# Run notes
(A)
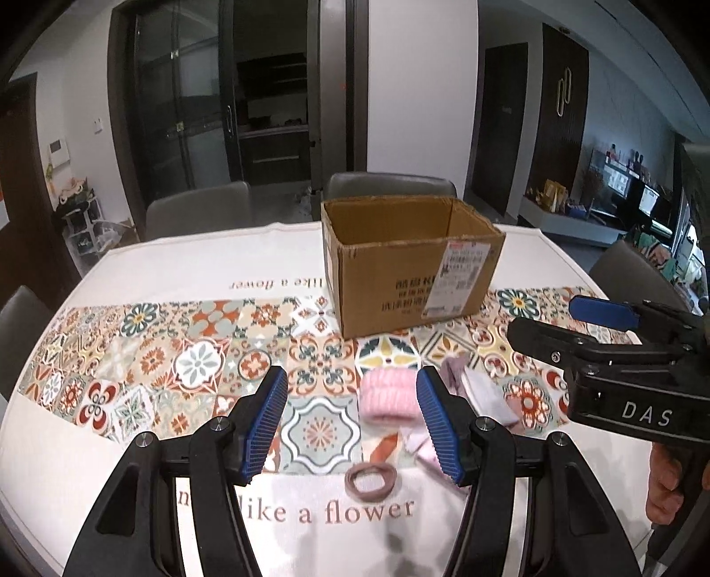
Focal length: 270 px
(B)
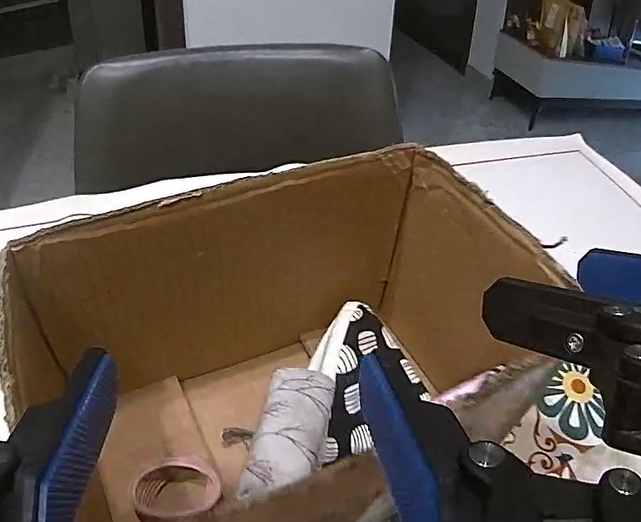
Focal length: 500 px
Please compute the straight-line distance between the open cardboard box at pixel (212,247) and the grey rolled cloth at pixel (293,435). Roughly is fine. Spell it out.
one hundred four millimetres
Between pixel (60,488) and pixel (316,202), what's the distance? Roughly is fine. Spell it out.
two hundred fourteen millimetres
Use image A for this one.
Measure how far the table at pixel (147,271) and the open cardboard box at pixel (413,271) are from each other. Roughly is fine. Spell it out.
six hundred eighteen millimetres
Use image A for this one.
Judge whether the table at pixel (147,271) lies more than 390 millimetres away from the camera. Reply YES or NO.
YES
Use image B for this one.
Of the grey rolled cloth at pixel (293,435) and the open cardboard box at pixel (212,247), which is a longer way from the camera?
the open cardboard box
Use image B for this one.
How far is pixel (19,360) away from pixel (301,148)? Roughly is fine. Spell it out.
four hundred thirty-five millimetres
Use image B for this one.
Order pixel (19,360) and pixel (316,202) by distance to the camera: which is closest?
pixel (19,360)
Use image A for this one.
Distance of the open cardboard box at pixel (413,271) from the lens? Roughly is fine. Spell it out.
three hundred twenty-two millimetres
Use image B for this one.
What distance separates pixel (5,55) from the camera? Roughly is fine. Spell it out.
two thousand five hundred eleven millimetres
